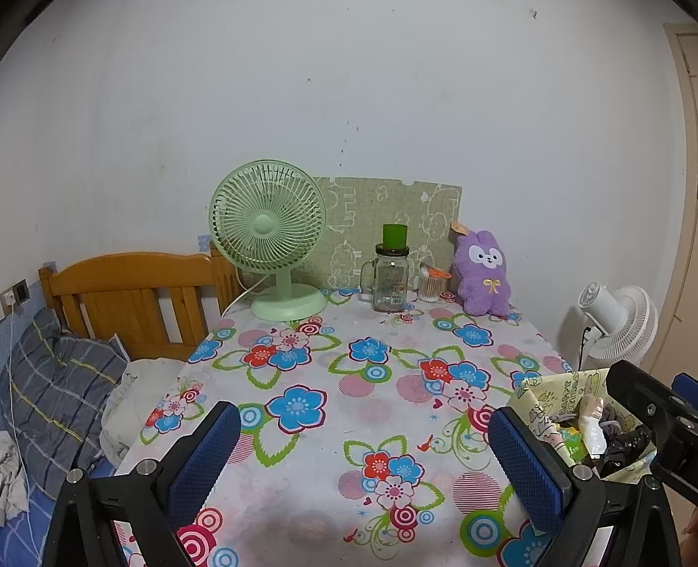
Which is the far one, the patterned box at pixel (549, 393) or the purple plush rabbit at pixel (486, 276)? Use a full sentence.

Comparing how far the patterned box at pixel (549, 393) and the purple plush rabbit at pixel (486, 276) are from the camera, the farther is the purple plush rabbit.

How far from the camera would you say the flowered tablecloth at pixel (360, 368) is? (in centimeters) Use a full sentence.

The estimated depth of the flowered tablecloth at pixel (360, 368) from the camera is 46.0 centimetres.

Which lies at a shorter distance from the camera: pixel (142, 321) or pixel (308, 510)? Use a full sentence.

From the camera's viewpoint, the closer of pixel (142, 321) and pixel (308, 510) is pixel (308, 510).

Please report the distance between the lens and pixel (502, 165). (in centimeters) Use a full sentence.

Measured from the camera, pixel (502, 165) is 66.6 centimetres away.

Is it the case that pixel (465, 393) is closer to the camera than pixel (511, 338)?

yes

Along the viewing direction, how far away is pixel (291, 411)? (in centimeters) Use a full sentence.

The camera's distance to pixel (291, 411) comes out to 36.8 centimetres.

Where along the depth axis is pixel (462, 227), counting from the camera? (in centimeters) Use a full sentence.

The camera's distance to pixel (462, 227) comes out to 71.1 centimetres.

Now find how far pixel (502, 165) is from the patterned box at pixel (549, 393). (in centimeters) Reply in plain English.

Straight-line distance, the patterned box at pixel (549, 393) to pixel (502, 165): 61.0 centimetres.

